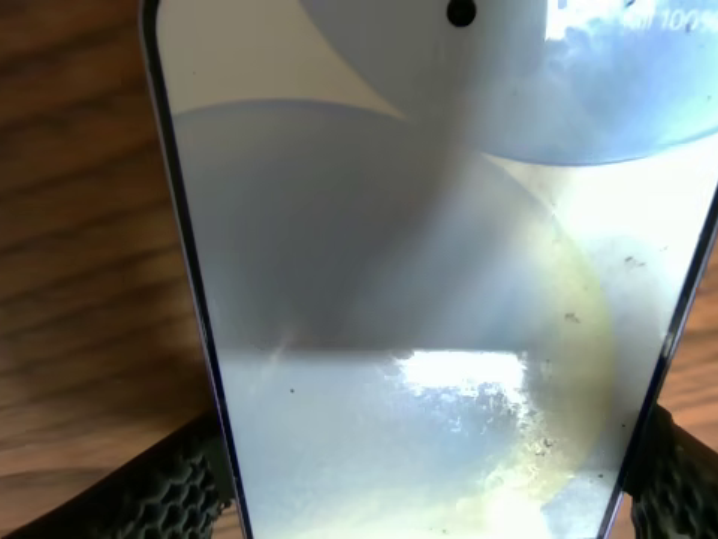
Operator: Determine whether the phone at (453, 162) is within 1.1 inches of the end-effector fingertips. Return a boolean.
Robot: false
